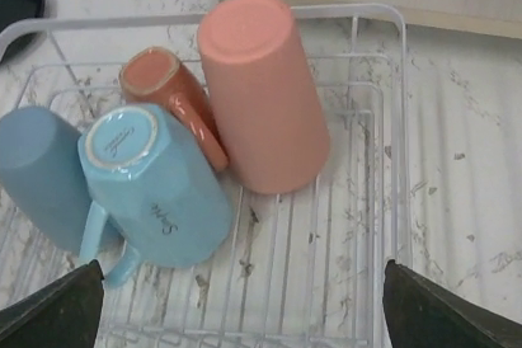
### If the arm must stay on the far side of the light-blue cup seen at [153, 182] from the salmon-pink mug seen at [271, 123], which side of the light-blue cup seen at [153, 182] should it be on, left or right? Format: JSON
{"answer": "left"}

### Suppose I rotate this shot 90° counterclockwise to make it portrait. Will the salmon-pink mug seen at [271, 123] sit higher or lower in the frame than the light-blue cup seen at [153, 182]? Format: JSON
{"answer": "higher"}

### If you crop this photo a little at a time from the bottom edge, which of the light-blue cup seen at [153, 182] or the salmon-pink mug seen at [271, 123] gets cut off first? Format: JSON
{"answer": "the light-blue cup"}

